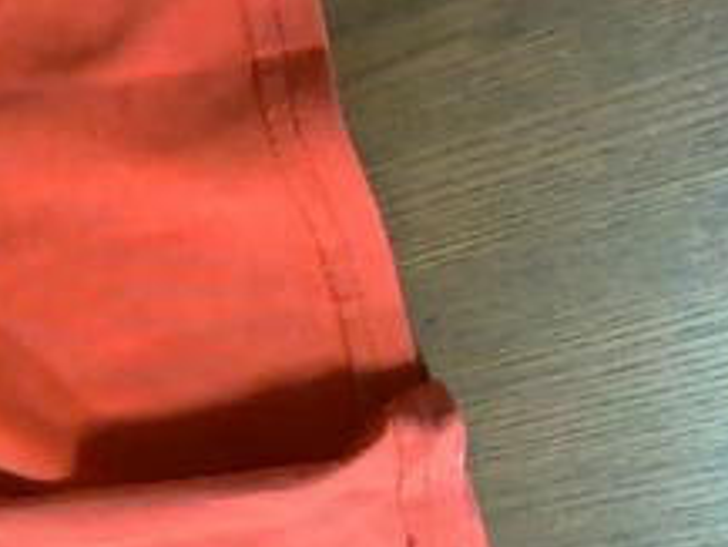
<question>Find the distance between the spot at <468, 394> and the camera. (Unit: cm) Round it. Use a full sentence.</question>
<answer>The z-distance from the camera to the spot at <468, 394> is 26 cm.</answer>
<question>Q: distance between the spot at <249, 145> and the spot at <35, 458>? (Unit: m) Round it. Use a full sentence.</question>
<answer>Going straight from the spot at <249, 145> to the spot at <35, 458> covers 0.09 m.</answer>
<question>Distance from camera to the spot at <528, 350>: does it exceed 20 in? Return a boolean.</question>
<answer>False</answer>
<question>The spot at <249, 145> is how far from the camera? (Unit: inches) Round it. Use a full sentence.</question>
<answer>In camera coordinates, the spot at <249, 145> has a depth of 9 in.</answer>
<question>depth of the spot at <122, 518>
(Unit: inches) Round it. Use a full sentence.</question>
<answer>In this image, the depth of the spot at <122, 518> is roughly 10 in.</answer>
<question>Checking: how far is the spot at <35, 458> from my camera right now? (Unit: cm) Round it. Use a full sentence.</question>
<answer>The depth of the spot at <35, 458> is 26 cm.</answer>
